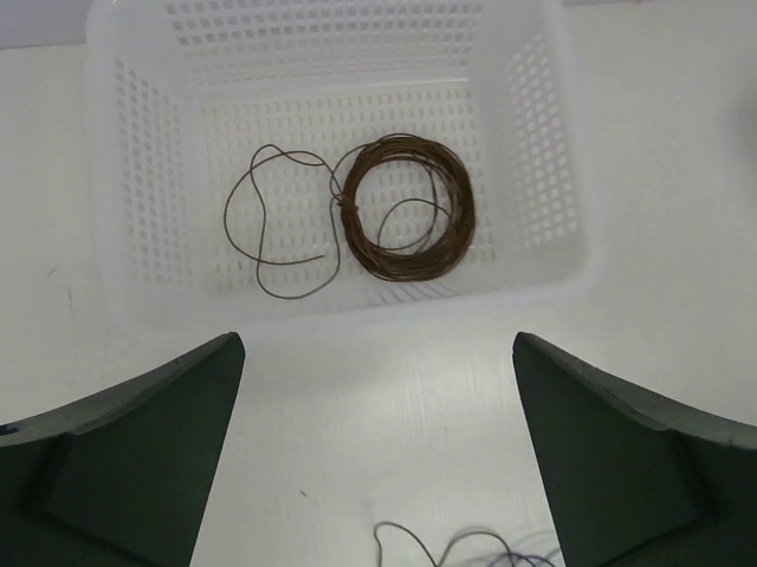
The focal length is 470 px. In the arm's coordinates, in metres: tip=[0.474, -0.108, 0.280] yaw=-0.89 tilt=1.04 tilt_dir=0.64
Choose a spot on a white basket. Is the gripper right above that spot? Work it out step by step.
White basket: pixel (198, 82)
Where the gripper would land: (358, 354)
Gap right in the image: about -0.144 m
Gap up in the image: about 0.237 m
Image right, in the arm's axes = (cos(yaw), sin(yaw)) = (cos(-0.89), sin(-0.89)) = (0.629, -0.777)
Image up, in the arm's axes = (-sin(yaw), cos(yaw)) = (0.777, 0.629)
Move = gap right * image right + gap up * image up = -0.144 * (0.629, -0.777) + 0.237 * (0.777, 0.629) = (0.094, 0.261) m
New position = tip + move = (0.474, -0.108) + (0.094, 0.261) = (0.568, 0.153) m
Length of the move = sqrt(0.094^2 + 0.261^2) = 0.277 m
Lined up (within 0.02 m)? 0.277 >= 0.02, so no
